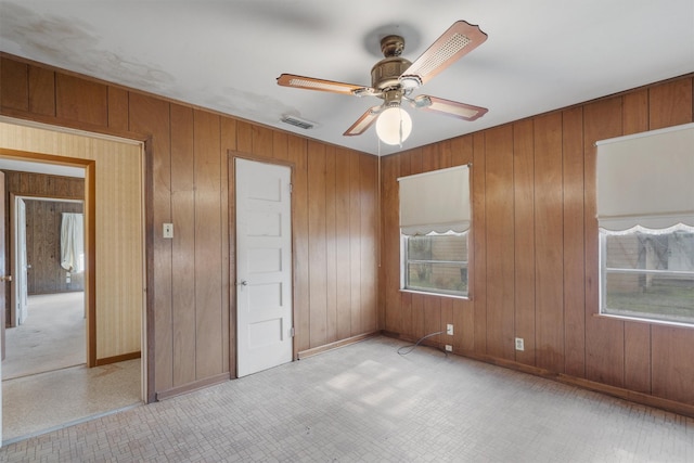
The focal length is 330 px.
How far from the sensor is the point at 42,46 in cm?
205

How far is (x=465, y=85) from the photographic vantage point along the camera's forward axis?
8.43ft

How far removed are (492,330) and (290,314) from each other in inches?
85.4

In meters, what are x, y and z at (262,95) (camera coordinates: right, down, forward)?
(-0.70, -1.13, 2.77)

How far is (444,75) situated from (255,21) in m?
1.34

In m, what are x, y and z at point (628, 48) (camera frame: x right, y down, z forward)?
(1.77, -1.15, 2.09)

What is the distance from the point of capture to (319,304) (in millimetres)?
3957

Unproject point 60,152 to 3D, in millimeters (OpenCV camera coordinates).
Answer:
(-3006, -830, 3486)

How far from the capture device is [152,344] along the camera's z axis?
271 cm

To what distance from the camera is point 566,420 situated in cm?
240

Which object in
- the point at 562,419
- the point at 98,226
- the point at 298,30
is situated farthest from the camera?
the point at 98,226

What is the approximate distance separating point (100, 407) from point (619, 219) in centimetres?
445

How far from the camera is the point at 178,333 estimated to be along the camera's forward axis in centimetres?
285

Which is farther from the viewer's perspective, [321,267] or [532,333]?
[321,267]

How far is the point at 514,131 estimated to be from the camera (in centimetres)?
338

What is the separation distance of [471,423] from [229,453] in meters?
1.66

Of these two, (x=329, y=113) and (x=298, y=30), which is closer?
(x=298, y=30)

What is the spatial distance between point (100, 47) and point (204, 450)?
8.58ft

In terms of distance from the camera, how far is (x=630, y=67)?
2336 mm

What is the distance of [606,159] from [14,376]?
5.78 metres

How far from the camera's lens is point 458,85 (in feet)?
8.43

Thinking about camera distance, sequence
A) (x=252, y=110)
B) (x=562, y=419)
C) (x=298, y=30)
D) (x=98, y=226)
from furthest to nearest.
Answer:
(x=98, y=226)
(x=252, y=110)
(x=562, y=419)
(x=298, y=30)
